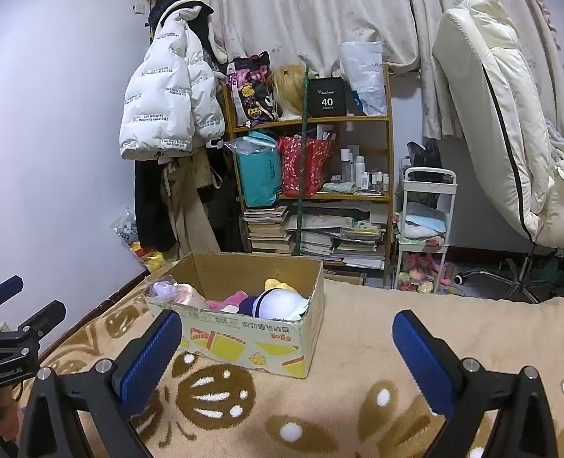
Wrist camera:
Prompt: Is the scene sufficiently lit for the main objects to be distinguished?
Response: Yes, the indoor lighting is adequate and the main objects can be distinguished clearly.

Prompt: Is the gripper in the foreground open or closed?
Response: It is open.

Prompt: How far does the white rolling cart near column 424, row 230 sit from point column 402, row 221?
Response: 9.7 cm

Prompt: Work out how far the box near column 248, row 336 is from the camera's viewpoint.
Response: 27.8 cm

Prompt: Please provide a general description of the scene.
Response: The photo shows a cluttered room with a brown patterned blanket spread across the foreground and a cardboard box of soft, colourful items resting on it. Behind it stand a shelf filled with bags, papers and bottles, a small white cart, and hanging clothes that include a white puffer jacket. A cream-coloured padded chair is at the right, and dark gripper fingers with blue pads appear at the lower edge.

